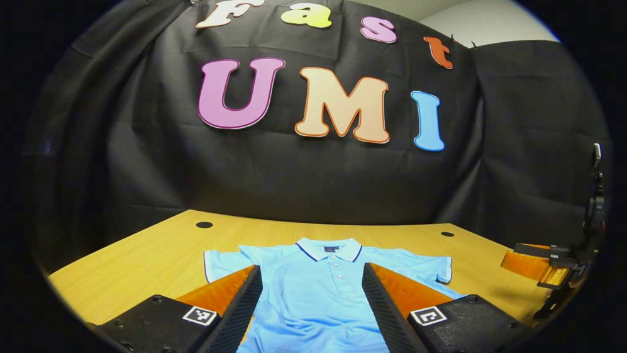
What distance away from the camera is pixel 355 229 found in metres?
0.624

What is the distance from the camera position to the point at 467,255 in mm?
371

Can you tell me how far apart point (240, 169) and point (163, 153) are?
13.23 inches

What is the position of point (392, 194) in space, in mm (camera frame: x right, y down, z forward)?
(289, 74, 691)

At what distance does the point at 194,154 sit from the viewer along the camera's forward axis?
634 millimetres

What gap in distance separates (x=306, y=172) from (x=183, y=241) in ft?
1.460

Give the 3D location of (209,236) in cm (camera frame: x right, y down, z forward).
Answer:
(-26.8, 17.4, 44.8)

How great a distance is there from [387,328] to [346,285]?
0.266 meters

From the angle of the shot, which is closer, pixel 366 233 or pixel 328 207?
pixel 366 233

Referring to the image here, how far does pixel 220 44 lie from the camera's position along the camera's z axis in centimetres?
60.0

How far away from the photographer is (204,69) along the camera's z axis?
23.81 inches

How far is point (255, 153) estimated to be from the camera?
2.142ft

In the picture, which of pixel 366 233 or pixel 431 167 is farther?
pixel 431 167

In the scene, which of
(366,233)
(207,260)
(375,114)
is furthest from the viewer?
(375,114)

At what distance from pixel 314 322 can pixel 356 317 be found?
6.1 cm

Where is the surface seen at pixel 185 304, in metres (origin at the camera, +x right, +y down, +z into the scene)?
(-0.062, 0.069, 0.062)

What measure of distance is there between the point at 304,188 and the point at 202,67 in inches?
27.09

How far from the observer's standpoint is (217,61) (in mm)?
607

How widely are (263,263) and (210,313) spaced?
33.4 cm

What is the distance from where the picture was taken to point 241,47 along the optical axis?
2.004 feet

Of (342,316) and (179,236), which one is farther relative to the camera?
(179,236)

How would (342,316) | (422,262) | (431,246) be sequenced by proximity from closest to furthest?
1. (342,316)
2. (422,262)
3. (431,246)

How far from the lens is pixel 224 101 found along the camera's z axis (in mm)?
626
